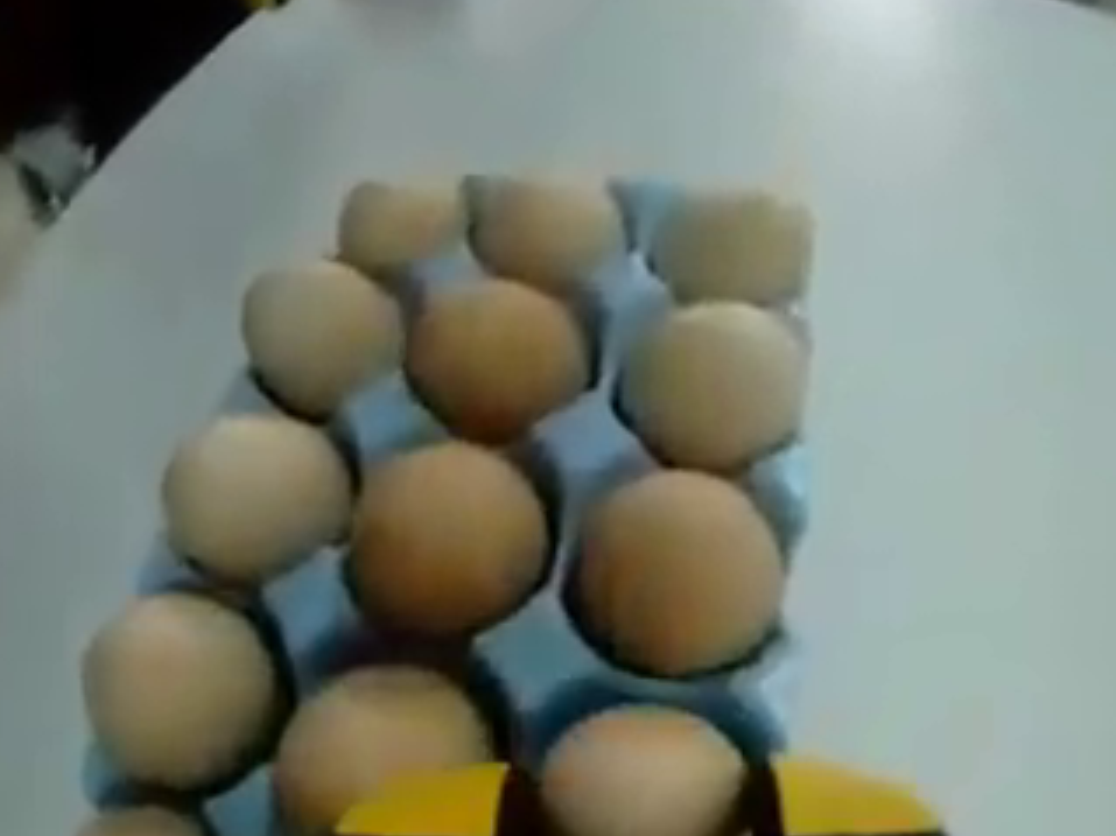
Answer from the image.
The real-world width of the tan egg @ (680, 564) is close to 38 mm.
